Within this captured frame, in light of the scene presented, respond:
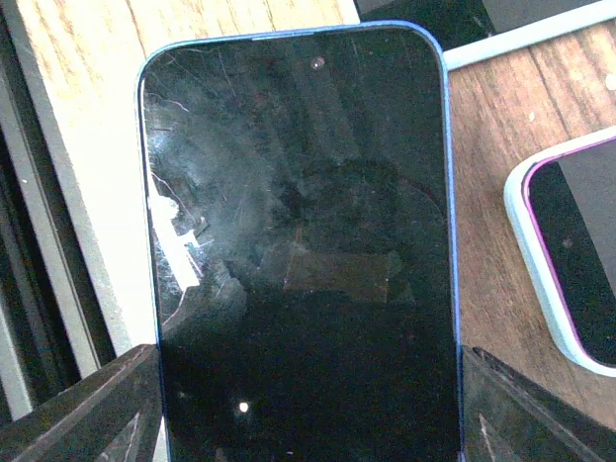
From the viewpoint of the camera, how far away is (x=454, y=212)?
0.09 m

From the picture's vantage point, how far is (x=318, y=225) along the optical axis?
3.41 inches

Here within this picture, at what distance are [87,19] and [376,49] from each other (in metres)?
0.14

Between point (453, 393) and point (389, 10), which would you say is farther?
point (389, 10)

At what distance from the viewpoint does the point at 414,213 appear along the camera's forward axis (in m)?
0.09

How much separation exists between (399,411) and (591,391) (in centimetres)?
9.0

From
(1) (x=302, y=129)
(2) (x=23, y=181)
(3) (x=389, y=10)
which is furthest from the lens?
(2) (x=23, y=181)

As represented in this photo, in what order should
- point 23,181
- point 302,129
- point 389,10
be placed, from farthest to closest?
point 23,181, point 389,10, point 302,129

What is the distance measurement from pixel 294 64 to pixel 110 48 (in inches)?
4.35

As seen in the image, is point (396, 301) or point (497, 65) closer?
point (396, 301)

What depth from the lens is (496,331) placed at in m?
0.14

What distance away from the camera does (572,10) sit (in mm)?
129

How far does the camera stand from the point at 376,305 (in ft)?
0.28

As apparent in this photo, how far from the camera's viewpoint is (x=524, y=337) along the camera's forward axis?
13.5 centimetres

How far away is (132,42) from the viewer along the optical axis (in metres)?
0.15

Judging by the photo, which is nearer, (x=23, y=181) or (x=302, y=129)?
(x=302, y=129)

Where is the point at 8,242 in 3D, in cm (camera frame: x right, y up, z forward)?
(-12.1, -0.5, 15.3)

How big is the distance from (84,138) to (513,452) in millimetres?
171

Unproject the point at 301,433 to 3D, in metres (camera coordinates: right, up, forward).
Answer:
(-0.002, -0.047, 0.089)

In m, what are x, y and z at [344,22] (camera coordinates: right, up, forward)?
(0.014, 0.080, 0.147)

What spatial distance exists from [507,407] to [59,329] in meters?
0.16

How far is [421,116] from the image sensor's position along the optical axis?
84 millimetres

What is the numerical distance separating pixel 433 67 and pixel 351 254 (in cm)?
4.4
